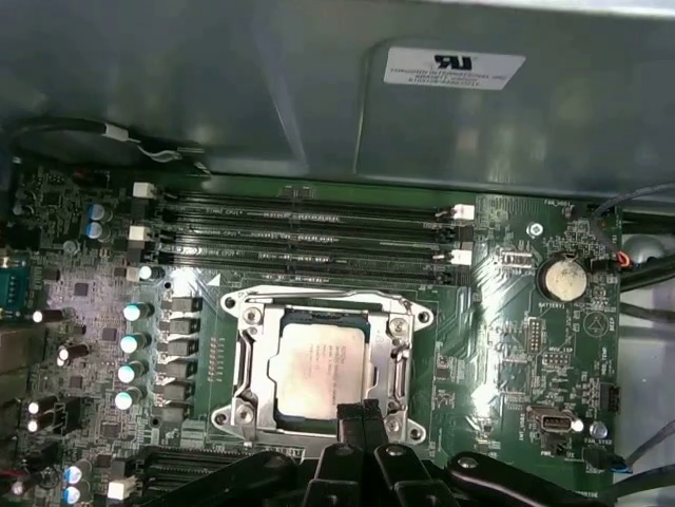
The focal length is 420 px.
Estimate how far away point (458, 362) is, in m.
0.20
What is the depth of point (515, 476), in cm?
10.2
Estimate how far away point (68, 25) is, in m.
0.09
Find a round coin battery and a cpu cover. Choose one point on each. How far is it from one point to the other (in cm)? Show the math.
Round coin battery: pixel (561, 279), depth ≈ 19.8 cm
Cpu cover: pixel (245, 360), depth ≈ 19.8 cm
Difference in the image plane ≈ 15.5 cm
Depth difference = 19.8 - 19.8 = 0.0 cm
Straight-line distance = sqrt(difference in the image plane^2 + depth difference^2) = sqrt(15.5^2 + 0.0^2) = 15.5 cm
